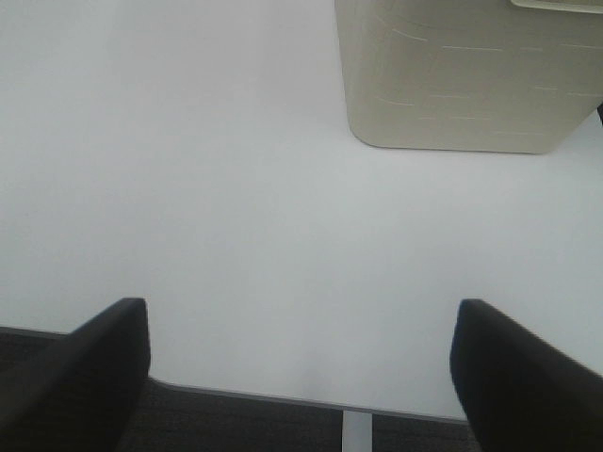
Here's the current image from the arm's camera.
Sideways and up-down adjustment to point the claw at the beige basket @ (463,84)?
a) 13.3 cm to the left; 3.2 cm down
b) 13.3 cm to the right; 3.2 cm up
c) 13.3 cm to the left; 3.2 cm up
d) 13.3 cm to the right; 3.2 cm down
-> b
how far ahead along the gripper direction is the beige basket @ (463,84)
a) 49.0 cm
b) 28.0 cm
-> b
